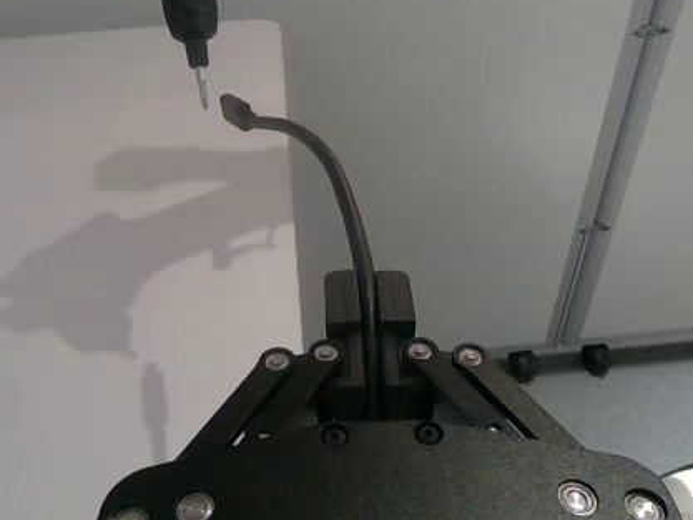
The grey floor at 614,399 lies at a distance from the slim white upright post at 620,133 of about 49.3 centimetres.
Point 158,427 lies at a distance from point 304,470 of about 26.3 centimetres.
Point 181,389 lies at a distance from point 614,97 of about 70.6 centimetres.
Point 496,138 lies at a distance from point 323,10 of about 28.7 centimetres.
The extra depth of the slim white upright post at 620,133 over point 181,389 is 50.2 centimetres.
From the lens, point 614,97 is about 84.1 centimetres away.
The z-distance from the camera to the grey floor at 614,399 is 113.3 centimetres.
Measured from the camera, point 323,10 is 74.9 centimetres away.
